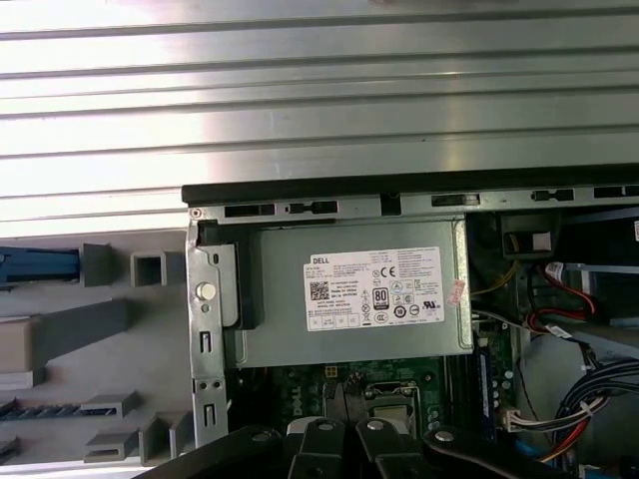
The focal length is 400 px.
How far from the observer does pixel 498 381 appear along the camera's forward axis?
356 mm

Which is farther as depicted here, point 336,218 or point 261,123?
point 261,123

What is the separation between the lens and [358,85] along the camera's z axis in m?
0.385

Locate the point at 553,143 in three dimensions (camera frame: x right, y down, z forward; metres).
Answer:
(0.231, -0.100, 0.387)

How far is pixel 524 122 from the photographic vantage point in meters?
0.387

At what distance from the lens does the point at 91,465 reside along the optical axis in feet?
1.195

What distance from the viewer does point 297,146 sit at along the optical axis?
38.3 cm

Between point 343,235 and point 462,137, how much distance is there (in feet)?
0.758

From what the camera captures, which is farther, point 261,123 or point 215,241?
point 261,123

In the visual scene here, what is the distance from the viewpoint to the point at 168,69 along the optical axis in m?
0.382

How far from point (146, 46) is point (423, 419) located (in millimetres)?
441

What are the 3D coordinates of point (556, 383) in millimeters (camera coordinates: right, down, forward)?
(223, 132, 368)

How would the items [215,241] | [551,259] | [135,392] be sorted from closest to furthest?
[215,241] → [551,259] → [135,392]

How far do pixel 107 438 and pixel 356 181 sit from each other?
328 mm

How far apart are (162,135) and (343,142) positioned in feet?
0.577

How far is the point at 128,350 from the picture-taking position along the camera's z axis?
36.7 cm

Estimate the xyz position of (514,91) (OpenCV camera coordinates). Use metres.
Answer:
(0.193, -0.151, 0.388)

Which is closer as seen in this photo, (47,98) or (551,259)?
(551,259)

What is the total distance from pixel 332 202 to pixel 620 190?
160mm

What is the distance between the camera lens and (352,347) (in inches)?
8.67

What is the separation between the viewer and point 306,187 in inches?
8.26

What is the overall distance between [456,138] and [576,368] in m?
0.249

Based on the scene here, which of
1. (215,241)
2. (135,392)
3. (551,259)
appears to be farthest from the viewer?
(135,392)
